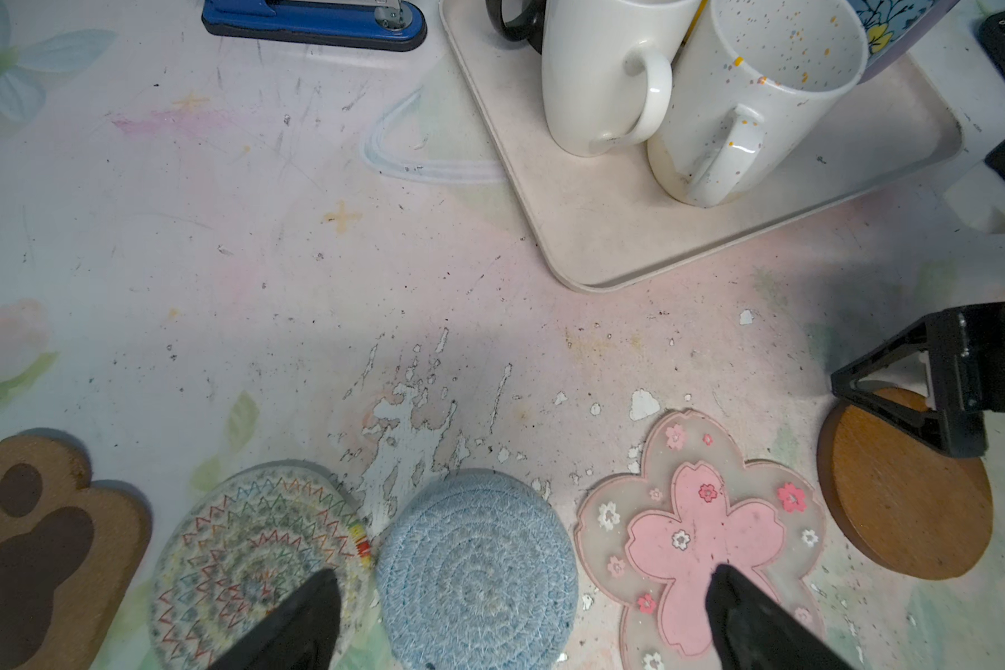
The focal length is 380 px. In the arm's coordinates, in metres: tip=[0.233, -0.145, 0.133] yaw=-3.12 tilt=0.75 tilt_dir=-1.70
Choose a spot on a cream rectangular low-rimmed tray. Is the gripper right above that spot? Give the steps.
Cream rectangular low-rimmed tray: pixel (609, 273)
Where the gripper would land: (490, 521)
Offset right in the picture ≈ 0.080 m
Offset up in the picture ≈ 0.148 m
Picture right, in the arm's axes = (cos(yaw), sin(yaw)) = (cos(-3.12), sin(-3.12)) = (-1.000, -0.022)
Picture up, in the arm's axes = (-sin(yaw), cos(yaw)) = (0.022, -1.000)
Move = offset right × picture right + offset up × picture up = 0.080 × (-1.000, -0.022) + 0.148 × (0.022, -1.000) = (-0.077, -0.150) m
New position = tip + move = (0.233, -0.145) + (-0.077, -0.150) = (0.156, -0.295) m
Distance to move = √((-0.077)² + (-0.150)²) = 0.169 m
Lined up (within 0.02 m)? 0.169 ≥ 0.02, so no
